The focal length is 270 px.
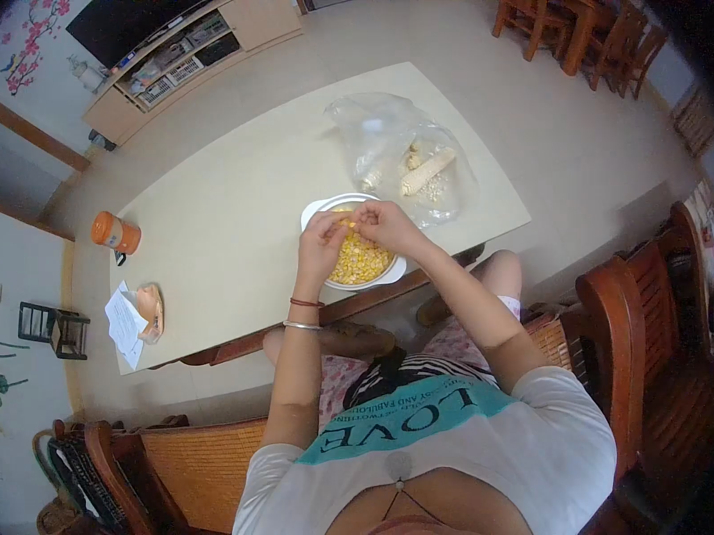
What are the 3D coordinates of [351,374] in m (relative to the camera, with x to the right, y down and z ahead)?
(-0.009, 0.236, 0.575)

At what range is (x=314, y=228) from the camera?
1.344 feet

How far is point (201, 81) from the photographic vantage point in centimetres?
152.1

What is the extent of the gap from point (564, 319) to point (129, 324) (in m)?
1.26

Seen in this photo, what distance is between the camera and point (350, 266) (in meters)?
0.48

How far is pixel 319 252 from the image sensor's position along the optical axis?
40.4 cm

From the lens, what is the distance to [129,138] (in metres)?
1.49

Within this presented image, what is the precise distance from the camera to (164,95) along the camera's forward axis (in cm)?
154.4

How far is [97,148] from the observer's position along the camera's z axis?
144.5 centimetres

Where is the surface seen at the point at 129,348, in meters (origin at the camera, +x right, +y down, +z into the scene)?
(-0.683, 0.243, 0.587)

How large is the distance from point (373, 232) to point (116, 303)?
32.66 inches

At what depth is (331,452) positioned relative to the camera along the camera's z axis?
245 millimetres

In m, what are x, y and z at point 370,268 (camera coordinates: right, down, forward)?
(0.024, 0.002, 0.478)

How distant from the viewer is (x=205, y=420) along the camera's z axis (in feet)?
3.30
